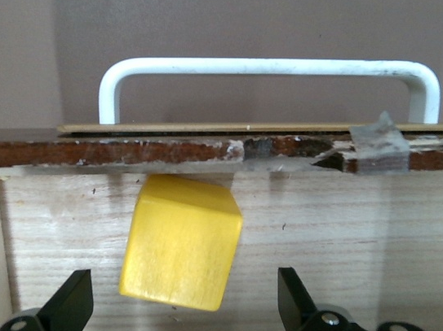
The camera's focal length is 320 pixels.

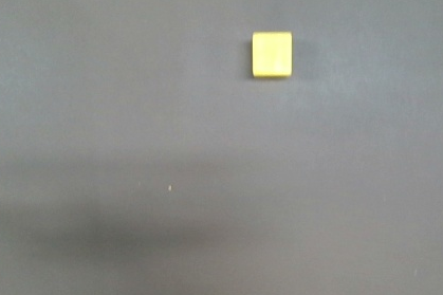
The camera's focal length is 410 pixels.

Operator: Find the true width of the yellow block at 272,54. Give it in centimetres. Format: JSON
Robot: {"value_cm": 5.2}
